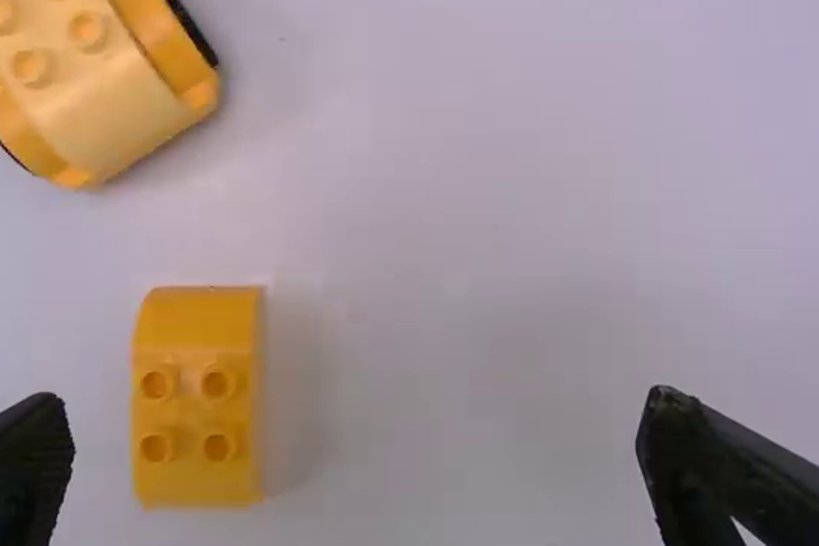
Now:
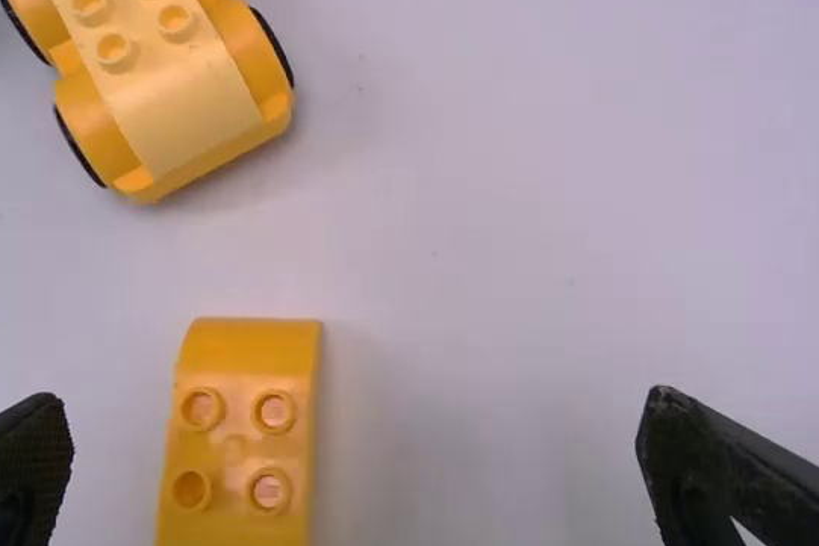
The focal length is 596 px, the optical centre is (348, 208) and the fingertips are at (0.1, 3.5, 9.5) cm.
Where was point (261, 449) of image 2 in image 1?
[212, 412]
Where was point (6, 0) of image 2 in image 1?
out of view
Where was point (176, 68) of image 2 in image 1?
[93, 78]
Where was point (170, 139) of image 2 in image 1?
[97, 145]
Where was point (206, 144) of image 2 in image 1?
[133, 142]
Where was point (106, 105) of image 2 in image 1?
[30, 118]
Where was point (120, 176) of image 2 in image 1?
[54, 174]
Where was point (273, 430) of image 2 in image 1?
[220, 397]
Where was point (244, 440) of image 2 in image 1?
[196, 407]
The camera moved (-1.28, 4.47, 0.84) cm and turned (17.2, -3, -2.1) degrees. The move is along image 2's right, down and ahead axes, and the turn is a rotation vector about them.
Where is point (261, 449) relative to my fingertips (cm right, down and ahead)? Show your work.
In image 1: (212, 412)
Lens distortion: small
Corrected for the turn = (212, 412) rotated by (-17.2, 3, 2.1) degrees = (213, 632)
Disparity in y = 632 − 449 = 183 px
Pixels from centre = 632 − 208 = 424 px
Depth = (focal length × move down − pixels from centre × move ahead) ÷ disparity = (596 × 4.47 − 424 × 0.84) ÷ 183 = (2664.12 − 356.16) ÷ 183 = 2307.96 ÷ 183 = 12.6 cm
Right of the camera = (x − centre x) × depth ÷ focal length = (261 − 348) × 12.6 ÷ 596 = -1.8 cm
Down from the camera = (y − centre y) × depth ÷ focal length = (449 − 208) × 12.6 ÷ 596 = 5.1 cm
Offset = (right, down, depth) − fingertips = (-1.8, 5.1, 12.6) − (0.1, 3.5, 9.5) = (-1.9, 1.6, 3.1) cm
Between the fingers? no
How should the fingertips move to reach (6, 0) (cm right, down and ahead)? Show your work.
In image 1: out of view, so can't triangulate
Depth ≈ 16.4 cm
Right of the camera = (x − centre x) × depth ÷ focal length = (6 − 348) × 16.4 ÷ 596 = -9.4 cm
Down from the camera = (y − centre y) × depth ÷ focal length = (0 − 208) × 16.4 ÷ 596 = -5.7 cm
Offset = (right, down, depth) − fingertips = (-9.4, -5.7, 16.4) − (0.1, 3.5, 9.5) = (-9.5, -9.2, 6.9) cm
Between the fingers? no
